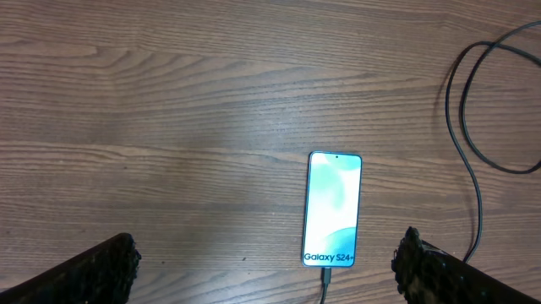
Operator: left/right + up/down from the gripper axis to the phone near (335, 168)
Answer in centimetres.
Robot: Move 8.8 cm right and 11.4 cm down.
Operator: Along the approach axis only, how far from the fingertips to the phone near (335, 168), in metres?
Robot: 0.259 m from the fingertips.
